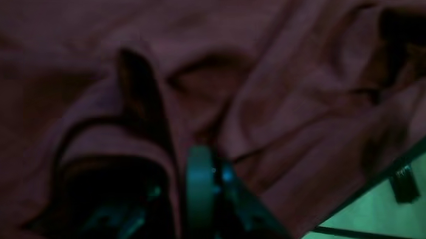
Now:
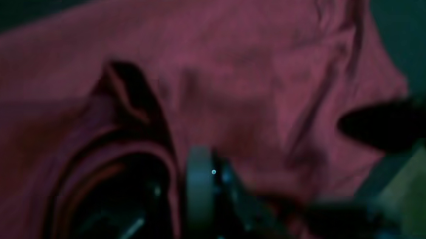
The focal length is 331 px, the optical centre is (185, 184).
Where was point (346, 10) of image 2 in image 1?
out of view
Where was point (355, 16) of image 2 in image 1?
out of view
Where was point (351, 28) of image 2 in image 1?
out of view
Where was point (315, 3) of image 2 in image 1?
out of view
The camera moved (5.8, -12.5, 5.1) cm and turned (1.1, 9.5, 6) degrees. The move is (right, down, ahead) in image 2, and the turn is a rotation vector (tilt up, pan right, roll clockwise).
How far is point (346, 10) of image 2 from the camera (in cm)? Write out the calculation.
In image 1: out of view, so can't triangulate
Depth ~ 28.9 cm
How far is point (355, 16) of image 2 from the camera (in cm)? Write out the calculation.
In image 1: out of view, so can't triangulate
Depth ~ 29.4 cm
